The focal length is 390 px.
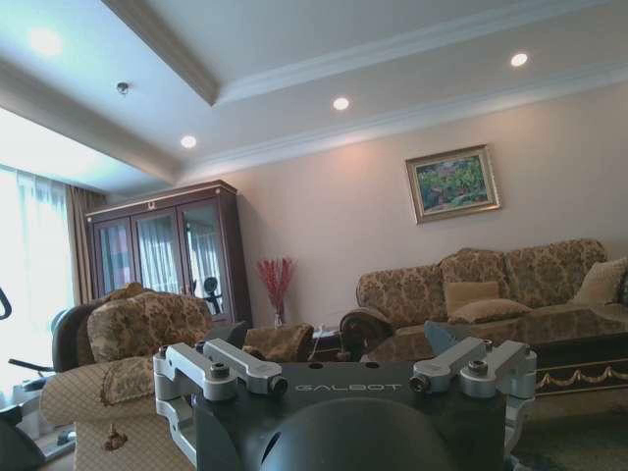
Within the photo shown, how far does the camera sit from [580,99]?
140.00 inches

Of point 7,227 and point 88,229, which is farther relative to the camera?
point 88,229

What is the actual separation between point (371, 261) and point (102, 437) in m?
2.656

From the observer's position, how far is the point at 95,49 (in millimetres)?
2348

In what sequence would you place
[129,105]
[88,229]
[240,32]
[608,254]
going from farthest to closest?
1. [88,229]
2. [608,254]
3. [129,105]
4. [240,32]

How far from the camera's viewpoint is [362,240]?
3804mm

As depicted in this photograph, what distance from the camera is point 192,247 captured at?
12.291 feet

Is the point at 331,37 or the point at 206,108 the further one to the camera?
the point at 206,108

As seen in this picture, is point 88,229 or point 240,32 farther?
point 88,229

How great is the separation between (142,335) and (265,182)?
2.535 meters

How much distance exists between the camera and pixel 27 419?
314.2 cm

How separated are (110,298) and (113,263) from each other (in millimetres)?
2277

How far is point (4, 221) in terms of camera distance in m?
3.337

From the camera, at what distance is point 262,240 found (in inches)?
157.81

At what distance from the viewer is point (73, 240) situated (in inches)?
153.34

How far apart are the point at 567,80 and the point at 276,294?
11.160ft

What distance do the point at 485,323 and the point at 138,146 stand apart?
3331mm

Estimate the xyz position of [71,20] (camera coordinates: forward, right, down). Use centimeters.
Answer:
(210.5, -134.4, -121.5)

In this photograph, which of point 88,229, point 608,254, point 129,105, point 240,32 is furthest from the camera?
point 88,229

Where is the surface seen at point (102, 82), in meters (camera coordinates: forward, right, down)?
(2.673, -1.488, -1.105)

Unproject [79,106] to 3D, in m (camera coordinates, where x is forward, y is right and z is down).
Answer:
(2.903, -1.787, -1.022)

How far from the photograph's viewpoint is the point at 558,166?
352.1 cm

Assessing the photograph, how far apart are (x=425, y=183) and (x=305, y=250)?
133.9 cm
